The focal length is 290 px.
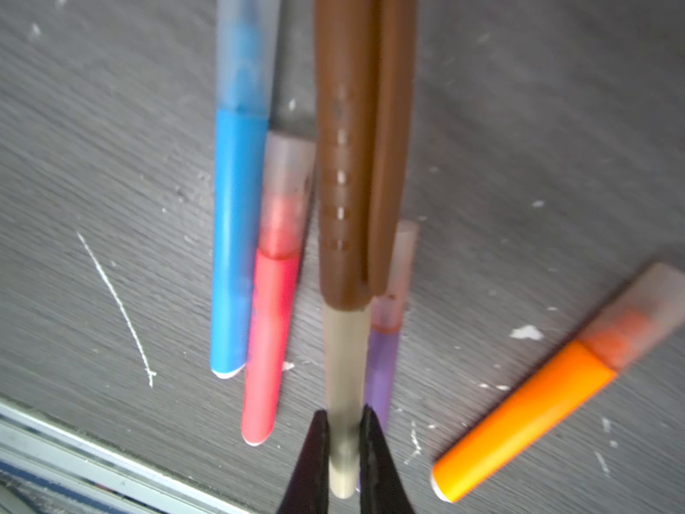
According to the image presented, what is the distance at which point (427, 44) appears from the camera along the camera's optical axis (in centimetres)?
8.0

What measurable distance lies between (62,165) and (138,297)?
0.177ft

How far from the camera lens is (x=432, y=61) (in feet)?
0.267

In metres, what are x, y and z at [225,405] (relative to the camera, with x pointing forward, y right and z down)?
(0.149, -0.060, 0.072)

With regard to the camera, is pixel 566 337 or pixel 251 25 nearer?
pixel 251 25

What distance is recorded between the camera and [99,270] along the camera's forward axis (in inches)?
4.86

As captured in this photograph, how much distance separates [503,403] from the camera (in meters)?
0.125

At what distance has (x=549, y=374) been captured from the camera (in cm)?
11.1

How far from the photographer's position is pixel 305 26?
81mm

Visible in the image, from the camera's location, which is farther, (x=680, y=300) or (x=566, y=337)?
(x=566, y=337)

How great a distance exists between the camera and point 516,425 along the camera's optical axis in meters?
0.118

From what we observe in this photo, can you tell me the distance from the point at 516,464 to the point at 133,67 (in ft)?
0.739

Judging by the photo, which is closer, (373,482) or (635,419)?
(373,482)

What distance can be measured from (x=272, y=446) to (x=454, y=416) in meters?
0.099

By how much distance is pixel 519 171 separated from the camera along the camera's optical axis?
0.091 m

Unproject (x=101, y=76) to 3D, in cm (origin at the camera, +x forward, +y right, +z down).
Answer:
(9.3, -7.6, -5.4)

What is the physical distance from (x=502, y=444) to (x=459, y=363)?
0.120 ft
